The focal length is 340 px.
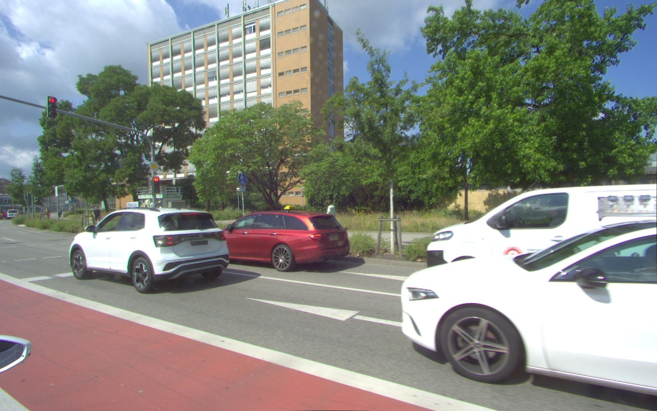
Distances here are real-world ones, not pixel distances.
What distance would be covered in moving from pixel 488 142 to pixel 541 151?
4.37 meters

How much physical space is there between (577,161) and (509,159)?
4.67 metres

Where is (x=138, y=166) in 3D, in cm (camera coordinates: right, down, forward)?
(-2487, -560, 4377)

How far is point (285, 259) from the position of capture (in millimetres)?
8369

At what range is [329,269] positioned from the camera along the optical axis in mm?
8680

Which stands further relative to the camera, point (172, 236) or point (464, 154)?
point (464, 154)

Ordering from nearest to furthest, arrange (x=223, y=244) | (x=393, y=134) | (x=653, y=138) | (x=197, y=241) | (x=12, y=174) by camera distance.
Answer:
(x=197, y=241) → (x=223, y=244) → (x=393, y=134) → (x=653, y=138) → (x=12, y=174)

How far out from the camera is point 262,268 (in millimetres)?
8810

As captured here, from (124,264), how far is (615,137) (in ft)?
59.4

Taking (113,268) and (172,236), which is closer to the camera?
(172,236)

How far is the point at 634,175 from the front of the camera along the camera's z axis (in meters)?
15.2

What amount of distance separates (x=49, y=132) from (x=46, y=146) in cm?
271

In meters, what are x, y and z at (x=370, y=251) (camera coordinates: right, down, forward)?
(1.31, 1.19, 10.55)

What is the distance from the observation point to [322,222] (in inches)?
336

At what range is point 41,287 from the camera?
6650 mm

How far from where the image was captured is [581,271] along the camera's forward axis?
2690mm

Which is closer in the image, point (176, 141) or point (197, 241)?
point (197, 241)

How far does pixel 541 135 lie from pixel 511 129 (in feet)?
16.1

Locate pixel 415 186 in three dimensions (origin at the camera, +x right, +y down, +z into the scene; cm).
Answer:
(734, -204, 2835)

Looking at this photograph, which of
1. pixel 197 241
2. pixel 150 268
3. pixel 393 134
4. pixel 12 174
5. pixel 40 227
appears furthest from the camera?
pixel 12 174

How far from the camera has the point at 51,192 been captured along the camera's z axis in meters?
29.7

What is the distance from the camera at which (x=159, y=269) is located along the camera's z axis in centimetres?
605

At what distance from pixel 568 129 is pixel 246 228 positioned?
16.6 metres
